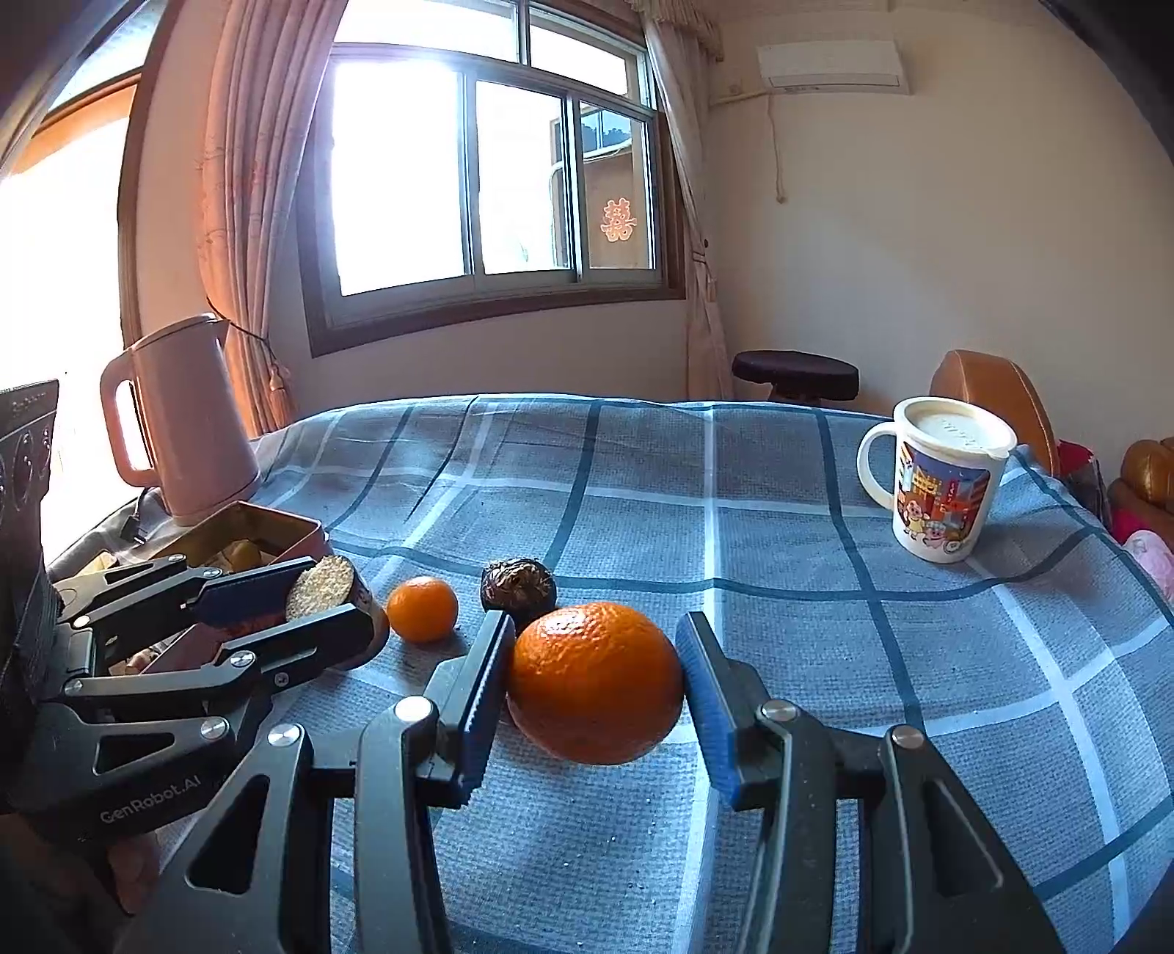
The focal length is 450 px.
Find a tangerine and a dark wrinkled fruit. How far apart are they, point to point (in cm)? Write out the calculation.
Tangerine: pixel (596, 684), depth ≈ 9.6 cm
Dark wrinkled fruit: pixel (519, 588), depth ≈ 23.6 cm
Difference in the image plane ≈ 4.0 cm
Depth difference = 23.6 - 9.6 = 14.0 cm
Distance = sqrt(difference in the image plane^2 + depth difference^2) = sqrt(4.0^2 + 14.0^2) = 14.6 cm
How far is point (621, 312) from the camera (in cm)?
189.4
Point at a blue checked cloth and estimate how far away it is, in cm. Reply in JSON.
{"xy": [797, 574], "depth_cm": 26.2}
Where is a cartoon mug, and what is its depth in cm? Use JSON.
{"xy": [955, 448], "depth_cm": 21.0}
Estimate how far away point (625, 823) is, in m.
0.136
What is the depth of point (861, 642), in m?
0.205
